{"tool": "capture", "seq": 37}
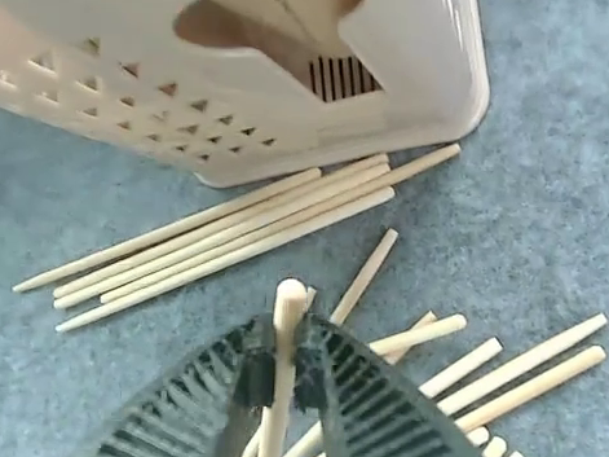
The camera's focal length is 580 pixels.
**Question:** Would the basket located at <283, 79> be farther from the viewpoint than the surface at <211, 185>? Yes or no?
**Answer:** No

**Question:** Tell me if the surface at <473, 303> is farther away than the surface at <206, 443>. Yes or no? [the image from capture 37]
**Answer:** Yes

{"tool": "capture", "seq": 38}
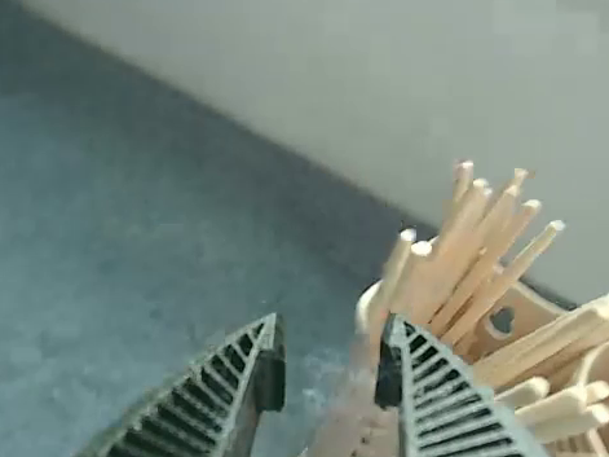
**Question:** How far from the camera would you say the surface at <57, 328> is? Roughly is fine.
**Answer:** About 36 centimeters

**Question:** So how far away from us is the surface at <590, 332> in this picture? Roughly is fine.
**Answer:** About 19 centimeters

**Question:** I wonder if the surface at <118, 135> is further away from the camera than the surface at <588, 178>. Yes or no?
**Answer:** Yes

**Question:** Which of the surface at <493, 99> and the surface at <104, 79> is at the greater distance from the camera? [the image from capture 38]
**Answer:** The surface at <104, 79>

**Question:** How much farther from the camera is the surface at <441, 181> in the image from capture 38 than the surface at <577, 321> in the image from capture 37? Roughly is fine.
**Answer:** 25 centimeters

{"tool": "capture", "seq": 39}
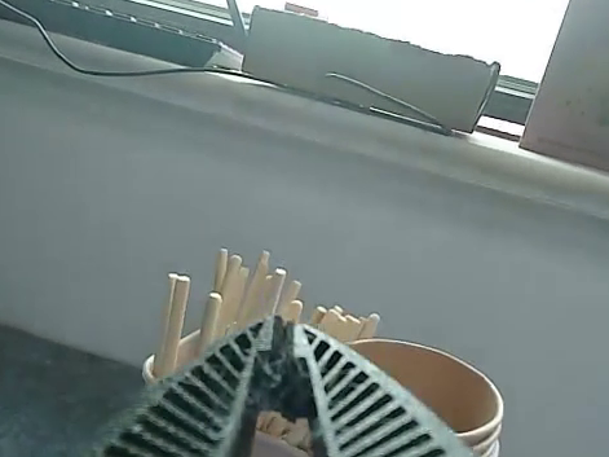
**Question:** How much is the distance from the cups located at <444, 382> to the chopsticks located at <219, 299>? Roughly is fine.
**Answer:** About 11 centimeters

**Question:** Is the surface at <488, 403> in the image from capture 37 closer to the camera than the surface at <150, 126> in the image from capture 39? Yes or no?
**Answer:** Yes

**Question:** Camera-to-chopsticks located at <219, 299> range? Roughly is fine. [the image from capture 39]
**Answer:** About 27 centimeters

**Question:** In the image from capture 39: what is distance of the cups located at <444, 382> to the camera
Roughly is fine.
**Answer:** About 25 centimeters

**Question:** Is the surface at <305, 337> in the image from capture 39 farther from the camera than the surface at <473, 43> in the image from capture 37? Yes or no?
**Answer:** No

